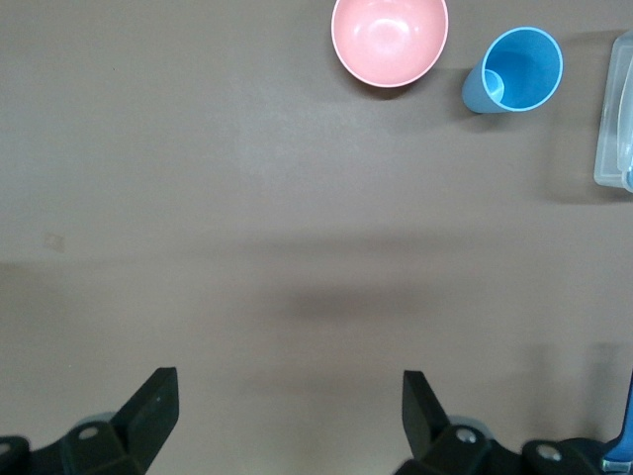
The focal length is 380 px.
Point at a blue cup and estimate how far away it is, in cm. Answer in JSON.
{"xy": [517, 74], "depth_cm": 45.9}
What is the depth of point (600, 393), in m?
0.567
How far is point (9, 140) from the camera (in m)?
0.530
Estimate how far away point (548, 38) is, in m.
0.386
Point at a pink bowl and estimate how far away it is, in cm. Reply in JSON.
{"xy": [388, 42], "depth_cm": 48.1}
